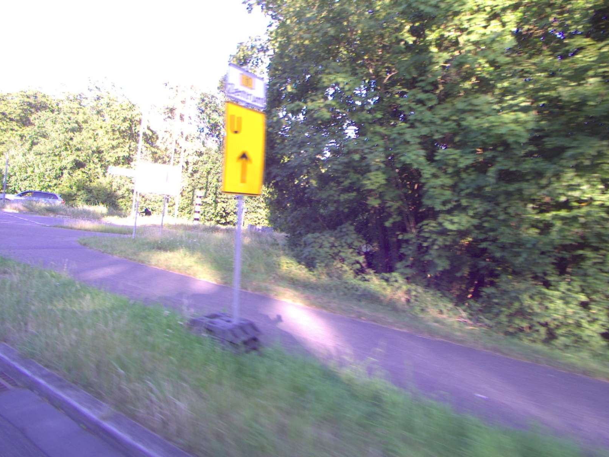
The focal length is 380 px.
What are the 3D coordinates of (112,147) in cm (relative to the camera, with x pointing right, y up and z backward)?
(-2831, 1140, -5635)

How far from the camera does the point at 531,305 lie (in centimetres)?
656

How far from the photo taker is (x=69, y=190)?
147ft

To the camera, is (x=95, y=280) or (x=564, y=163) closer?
(x=564, y=163)

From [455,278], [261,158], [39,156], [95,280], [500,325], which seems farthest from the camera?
[39,156]

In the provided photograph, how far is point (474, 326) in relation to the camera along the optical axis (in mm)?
6726

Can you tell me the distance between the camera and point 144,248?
474 inches

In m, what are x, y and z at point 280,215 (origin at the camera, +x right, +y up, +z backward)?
(-0.80, 0.42, -12.69)

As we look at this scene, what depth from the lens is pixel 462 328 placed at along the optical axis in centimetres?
637

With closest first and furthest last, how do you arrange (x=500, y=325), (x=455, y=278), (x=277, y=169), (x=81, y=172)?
(x=500, y=325) < (x=455, y=278) < (x=277, y=169) < (x=81, y=172)

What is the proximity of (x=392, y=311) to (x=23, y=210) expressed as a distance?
26302 millimetres

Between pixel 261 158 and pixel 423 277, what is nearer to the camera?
pixel 261 158

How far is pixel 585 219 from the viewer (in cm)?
579

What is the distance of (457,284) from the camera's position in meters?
9.06

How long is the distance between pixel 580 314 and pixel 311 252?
5.63 meters

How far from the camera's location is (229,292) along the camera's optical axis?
24.2 ft

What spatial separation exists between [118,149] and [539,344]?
5692cm

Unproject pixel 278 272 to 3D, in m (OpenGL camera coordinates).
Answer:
(-0.65, -1.06, -9.27)

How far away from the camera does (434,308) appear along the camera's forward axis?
753 centimetres

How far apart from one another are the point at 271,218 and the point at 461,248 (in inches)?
317

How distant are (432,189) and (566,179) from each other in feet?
6.88

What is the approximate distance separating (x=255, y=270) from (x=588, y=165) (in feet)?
23.5

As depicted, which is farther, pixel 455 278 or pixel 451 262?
pixel 455 278
